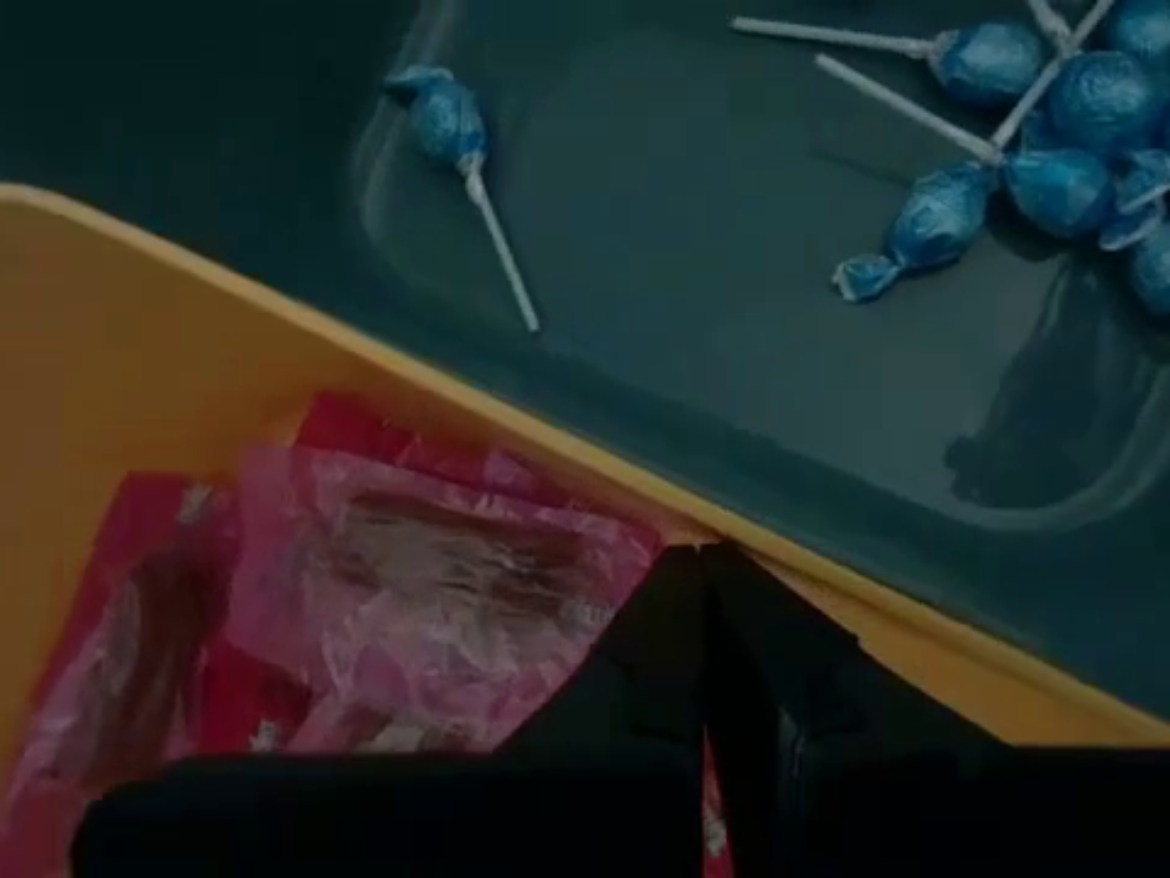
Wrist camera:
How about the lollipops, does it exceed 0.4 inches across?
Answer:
yes
